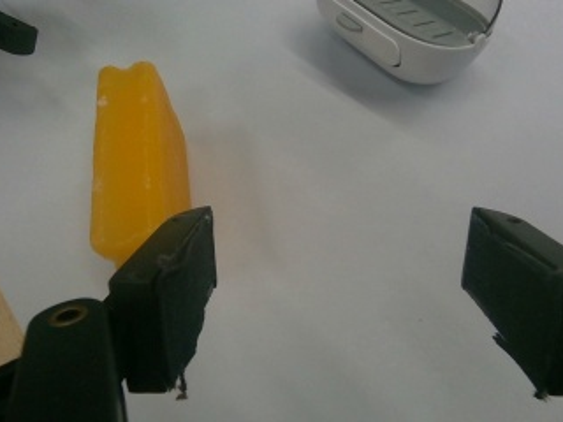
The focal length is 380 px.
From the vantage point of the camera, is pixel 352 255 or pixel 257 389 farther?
pixel 352 255

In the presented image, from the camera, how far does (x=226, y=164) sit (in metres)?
0.253

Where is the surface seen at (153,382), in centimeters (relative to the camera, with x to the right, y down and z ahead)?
(-2.3, 3.1, 7.1)

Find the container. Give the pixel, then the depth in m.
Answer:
(414, 34), 0.222 m

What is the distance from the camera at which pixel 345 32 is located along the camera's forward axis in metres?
0.253

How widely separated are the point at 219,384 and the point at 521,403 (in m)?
0.145

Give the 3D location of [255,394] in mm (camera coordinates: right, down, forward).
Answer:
(-12, 89, 185)

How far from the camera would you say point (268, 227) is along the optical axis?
0.748 ft

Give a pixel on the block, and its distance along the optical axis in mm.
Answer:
[138,150], 176 mm

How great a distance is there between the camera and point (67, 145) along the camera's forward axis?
0.271m

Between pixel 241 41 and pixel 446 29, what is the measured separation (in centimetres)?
15.6

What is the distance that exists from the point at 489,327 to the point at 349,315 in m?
0.072

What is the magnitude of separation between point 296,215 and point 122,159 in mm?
101

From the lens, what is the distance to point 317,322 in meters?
0.199

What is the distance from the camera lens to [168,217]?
16.7cm

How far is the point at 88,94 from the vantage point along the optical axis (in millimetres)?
293

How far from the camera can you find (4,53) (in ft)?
1.053

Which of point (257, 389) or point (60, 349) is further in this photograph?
point (257, 389)

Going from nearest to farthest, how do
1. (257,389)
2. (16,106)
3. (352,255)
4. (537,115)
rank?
(257,389), (352,255), (537,115), (16,106)
